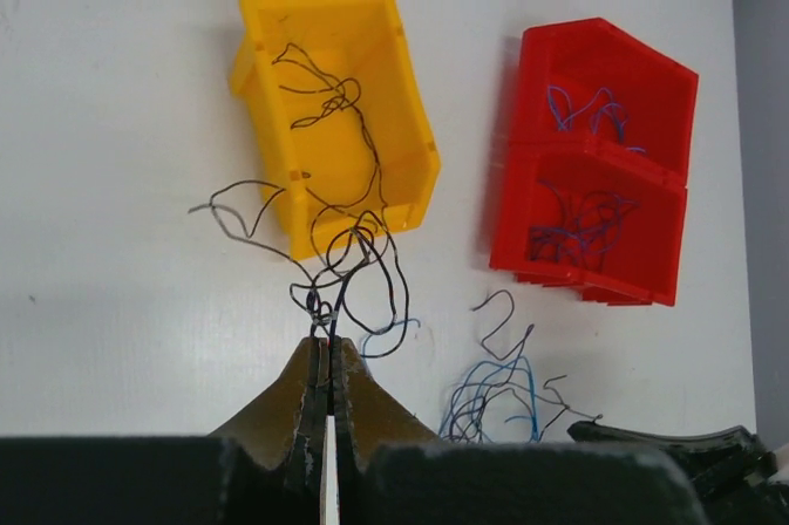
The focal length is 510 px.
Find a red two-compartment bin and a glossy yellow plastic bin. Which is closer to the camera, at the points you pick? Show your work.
Red two-compartment bin: pixel (591, 186), depth ~ 50.8 cm
Glossy yellow plastic bin: pixel (342, 32), depth ~ 39.6 cm
Comparison: 39.6 < 50.8
Closer: glossy yellow plastic bin
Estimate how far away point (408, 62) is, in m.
0.375
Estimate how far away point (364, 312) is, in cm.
43.8
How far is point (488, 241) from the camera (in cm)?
49.2
